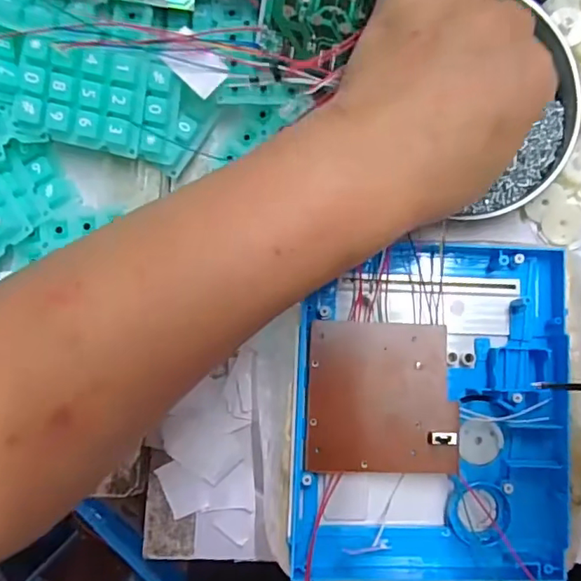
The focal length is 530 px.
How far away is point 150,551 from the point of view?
283mm

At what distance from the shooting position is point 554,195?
0.958 feet

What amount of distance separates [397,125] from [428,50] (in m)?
0.04

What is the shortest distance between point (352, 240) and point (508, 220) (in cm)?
16.4

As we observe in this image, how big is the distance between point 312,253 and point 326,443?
0.11 metres

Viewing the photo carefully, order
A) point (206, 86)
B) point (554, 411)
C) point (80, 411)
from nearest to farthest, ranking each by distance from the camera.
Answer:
point (80, 411), point (554, 411), point (206, 86)

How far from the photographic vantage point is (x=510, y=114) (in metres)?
0.20

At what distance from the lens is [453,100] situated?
0.19 meters

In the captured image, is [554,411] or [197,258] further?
[554,411]

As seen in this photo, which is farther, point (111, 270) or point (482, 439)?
point (482, 439)

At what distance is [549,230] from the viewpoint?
295mm

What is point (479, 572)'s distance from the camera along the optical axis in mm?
245

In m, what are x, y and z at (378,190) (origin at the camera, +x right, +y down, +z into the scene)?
(0.031, -0.034, 0.181)

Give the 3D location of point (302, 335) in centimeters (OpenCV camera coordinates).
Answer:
(0.7, 2.2, 25.6)

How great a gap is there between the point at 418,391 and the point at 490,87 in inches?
5.44

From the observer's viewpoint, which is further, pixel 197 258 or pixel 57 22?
pixel 57 22

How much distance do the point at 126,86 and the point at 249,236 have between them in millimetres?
146

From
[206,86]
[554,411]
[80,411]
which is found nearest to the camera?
[80,411]

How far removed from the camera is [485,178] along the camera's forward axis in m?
0.20

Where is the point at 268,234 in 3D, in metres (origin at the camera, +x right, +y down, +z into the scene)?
(-0.006, -0.018, 0.172)

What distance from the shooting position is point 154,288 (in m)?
0.17

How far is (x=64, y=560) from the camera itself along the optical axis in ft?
1.88

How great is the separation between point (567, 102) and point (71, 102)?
26.4 cm
